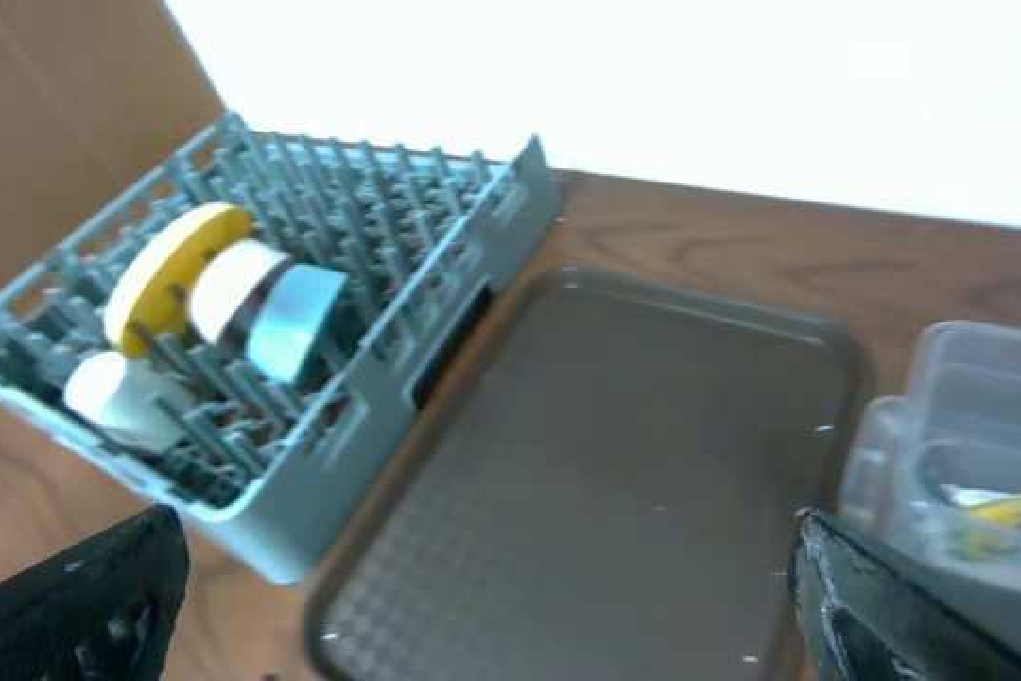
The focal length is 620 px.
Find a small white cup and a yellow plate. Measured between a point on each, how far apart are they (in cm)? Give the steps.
Small white cup: at (114, 384), depth ~ 51.4 cm
Yellow plate: at (169, 263), depth ~ 53.3 cm
Difference across the image ~ 11.1 cm
Depth difference = 53.3 - 51.4 = 1.9 cm
Distance = sqrt(difference across the image**2 + depth difference**2) = sqrt(11.1**2 + 1.9**2) = 11.3 cm
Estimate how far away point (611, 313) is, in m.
0.565
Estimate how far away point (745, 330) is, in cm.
51.4
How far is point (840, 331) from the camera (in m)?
0.475
